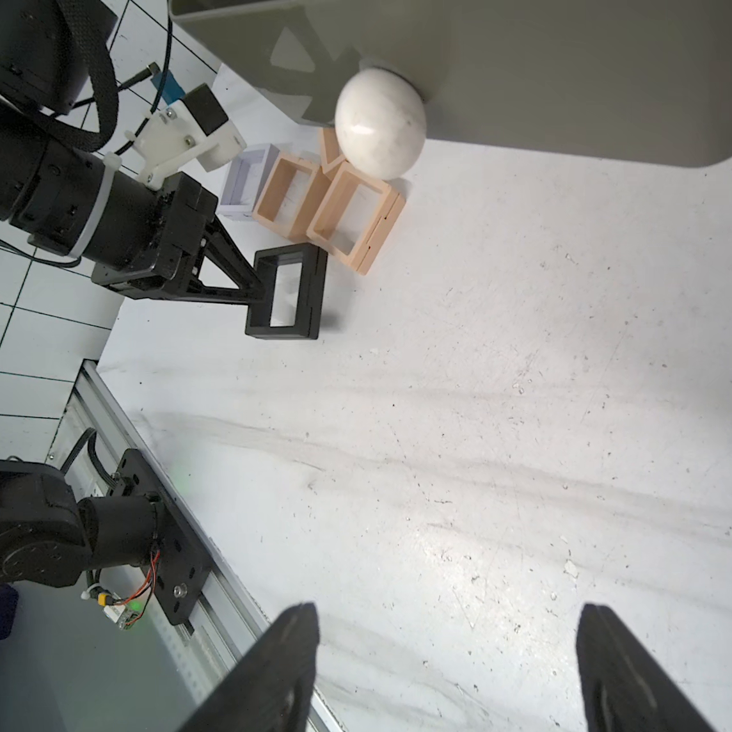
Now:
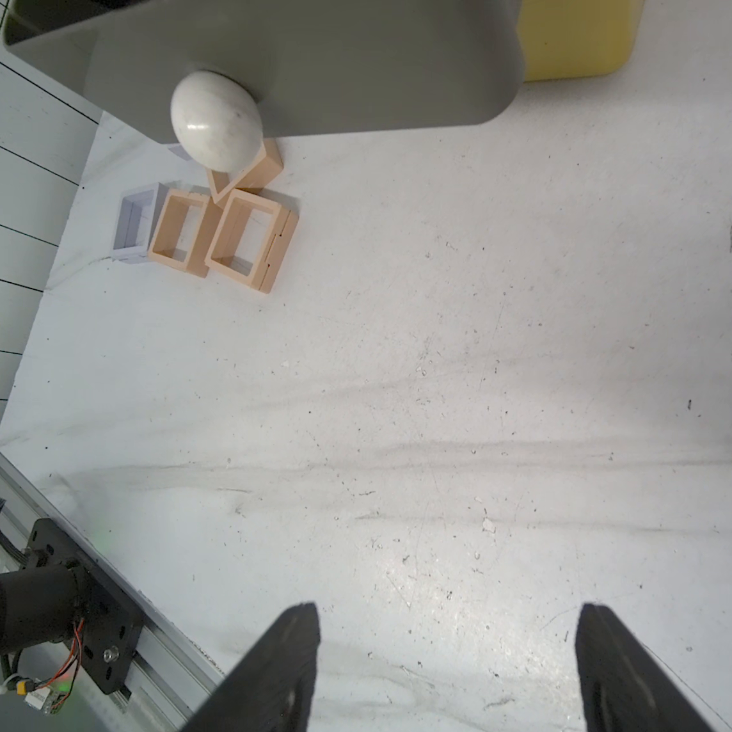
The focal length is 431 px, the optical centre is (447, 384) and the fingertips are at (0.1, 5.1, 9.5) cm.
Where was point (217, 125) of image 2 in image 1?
[386, 132]
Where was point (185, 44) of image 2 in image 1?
[366, 38]
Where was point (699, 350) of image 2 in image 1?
out of view
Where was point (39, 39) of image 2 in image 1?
[207, 13]
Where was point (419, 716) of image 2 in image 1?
out of view
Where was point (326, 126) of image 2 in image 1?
[496, 139]
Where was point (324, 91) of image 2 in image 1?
[508, 107]
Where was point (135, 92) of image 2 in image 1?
[298, 81]
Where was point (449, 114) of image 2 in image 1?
[667, 155]
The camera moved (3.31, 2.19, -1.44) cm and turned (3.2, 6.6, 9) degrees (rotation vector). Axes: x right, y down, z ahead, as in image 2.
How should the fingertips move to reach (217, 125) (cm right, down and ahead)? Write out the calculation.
Match in image 1: (386, 132)
Lens distortion: small
Corrected for the turn = (386, 132) rotated by (-3.2, -6.6, -9) degrees = (300, 173)
Parallax in x = 300 - 217 = 83 px
Pixels from centre = 300 - 447 = -147 px
Depth = (focal length · move right - pixels from centre · move ahead) / parallax = (431 · 3.31 - (-147) · (-1.44)) / 83 = (1426.61 - 211.68) / 83 = 1214.93 / 83 = 14.6 cm
Right of the camera ≈ -7.8 cm
Down from the camera ≈ -8.2 cm
Offset = (right, down, depth) - fingertips = (-7.8, -8.2, 14.6) - (0.1, 5.1, 9.5) = (-7.9, -13.3, 5.1) cm
If I closed now, would that point be between the fingertips? no
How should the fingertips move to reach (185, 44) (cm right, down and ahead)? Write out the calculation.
Match in image 1: (366, 38)
Lens distortion: small
Corrected for the turn = (366, 38) rotated by (-3.2, -6.6, -9) degrees = (266, 85)
Parallax in x = 266 - 185 = 81 px
Pixels from centre = 266 - 447 = -181 px
Depth = (focal length · move right - pixels from centre · move ahead) / parallax = (431 · 3.31 - (-181) · (-1.44)) / 81 = (1426.61 - 260.64) / 81 = 1165.97 / 81 = 14.4 cm
Right of the camera ≈ -8.8 cm
Down from the camera ≈ -10.6 cm
Offset = (right, down, depth) - fingertips = (-8.8, -10.6, 14.4) - (0.1, 5.1, 9.5) = (-8.9, -15.7, 4.9) cm
If I closed now, would that point be between the fingertips? no
